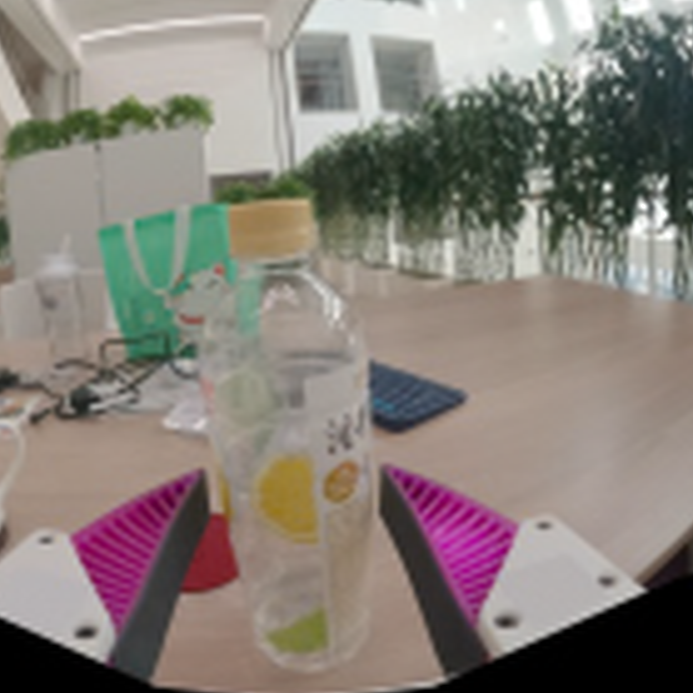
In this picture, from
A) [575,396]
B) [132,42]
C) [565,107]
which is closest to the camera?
[575,396]

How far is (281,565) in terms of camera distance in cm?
15.2

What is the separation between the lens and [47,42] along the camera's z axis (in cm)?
429.0

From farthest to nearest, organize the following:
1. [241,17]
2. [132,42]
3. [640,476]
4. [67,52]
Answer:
[241,17], [132,42], [67,52], [640,476]

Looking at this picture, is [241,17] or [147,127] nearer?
[147,127]

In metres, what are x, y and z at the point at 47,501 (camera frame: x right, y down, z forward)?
(-0.258, 0.146, 0.303)

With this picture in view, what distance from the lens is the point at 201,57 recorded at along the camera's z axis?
5.727m

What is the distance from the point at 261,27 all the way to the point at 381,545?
8111 millimetres

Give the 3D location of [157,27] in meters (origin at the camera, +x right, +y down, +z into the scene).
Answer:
(-3.005, -5.265, 5.266)

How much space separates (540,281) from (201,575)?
4.052ft

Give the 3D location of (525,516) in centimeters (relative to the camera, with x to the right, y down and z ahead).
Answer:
(13.4, 12.5, 28.3)

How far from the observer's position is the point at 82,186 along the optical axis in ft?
8.208

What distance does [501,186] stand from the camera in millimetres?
2680

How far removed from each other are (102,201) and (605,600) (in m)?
3.228

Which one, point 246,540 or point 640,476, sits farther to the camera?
point 640,476

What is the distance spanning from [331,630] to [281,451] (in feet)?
0.320

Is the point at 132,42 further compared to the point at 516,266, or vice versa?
the point at 132,42

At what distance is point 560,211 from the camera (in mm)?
2307

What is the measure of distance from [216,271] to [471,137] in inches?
105.77

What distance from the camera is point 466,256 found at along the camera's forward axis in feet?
11.125

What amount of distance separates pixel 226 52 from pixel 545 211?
6.192 metres

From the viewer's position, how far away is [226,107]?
6018 mm

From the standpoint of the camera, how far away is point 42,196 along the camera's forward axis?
2.408m
